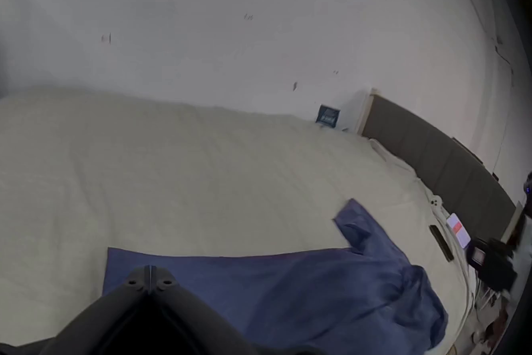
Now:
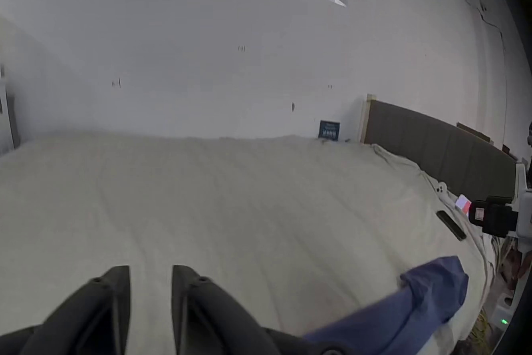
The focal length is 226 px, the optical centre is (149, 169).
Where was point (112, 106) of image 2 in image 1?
[100, 63]
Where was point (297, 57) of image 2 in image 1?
[306, 36]
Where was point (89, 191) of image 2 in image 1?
[64, 159]
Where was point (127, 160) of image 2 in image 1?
[111, 124]
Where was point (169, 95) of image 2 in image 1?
[163, 56]
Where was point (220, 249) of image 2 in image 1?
[216, 245]
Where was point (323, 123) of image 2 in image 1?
[323, 108]
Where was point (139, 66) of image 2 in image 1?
[134, 22]
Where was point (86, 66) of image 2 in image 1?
[75, 18]
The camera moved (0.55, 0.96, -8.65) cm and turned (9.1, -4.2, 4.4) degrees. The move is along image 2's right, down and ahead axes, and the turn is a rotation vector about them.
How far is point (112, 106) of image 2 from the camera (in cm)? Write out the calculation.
Match in image 1: (100, 63)
Lens distortion: too large to triangulate
Estimated depth ≈ 112.5 cm
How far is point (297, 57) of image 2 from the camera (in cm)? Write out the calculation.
Match in image 1: (306, 36)
Lens distortion: too large to triangulate
Estimated depth ≈ 97.4 cm
